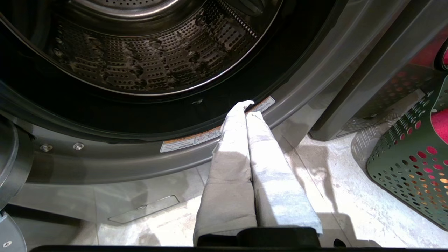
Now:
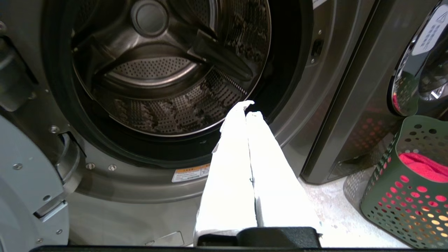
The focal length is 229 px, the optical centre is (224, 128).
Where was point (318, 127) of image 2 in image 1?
[342, 85]
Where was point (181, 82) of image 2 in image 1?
[172, 13]
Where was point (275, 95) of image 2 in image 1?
[296, 45]
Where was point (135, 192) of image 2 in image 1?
[115, 170]
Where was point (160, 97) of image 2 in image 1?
[146, 34]
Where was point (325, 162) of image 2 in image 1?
[338, 120]
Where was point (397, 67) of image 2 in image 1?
out of view
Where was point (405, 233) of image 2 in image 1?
[410, 197]
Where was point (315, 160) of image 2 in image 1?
[327, 117]
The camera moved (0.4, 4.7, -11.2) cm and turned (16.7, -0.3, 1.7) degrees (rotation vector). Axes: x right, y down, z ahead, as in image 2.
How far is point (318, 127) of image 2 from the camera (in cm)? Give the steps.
Match in image 1: (342, 85)
Lens distortion: small
Corrected for the turn = (342, 85) rotated by (-16.7, 0.3, -1.7) degrees = (342, 149)
Disparity in x = 342 - 318 = 24 px
Pixels from centre = 342 - 224 = 118 px
Depth = (focal length · move right - pixels from centre · move ahead) / disparity = (229 · 0.4 - 118 · (-11.2)) / 24 = (91.6 - (-1321.6)) / 24 = 1413.2 / 24 = 58.9 cm
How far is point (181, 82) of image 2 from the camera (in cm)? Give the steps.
Match in image 1: (172, 13)
Lens distortion: small
Corrected for the turn = (172, 13) rotated by (-16.7, 0.3, -1.7) degrees = (176, 89)
Disparity in y = 89 - 82 = 7 px, too small to triangulate
Depth by eye ≈ 83.8 cm
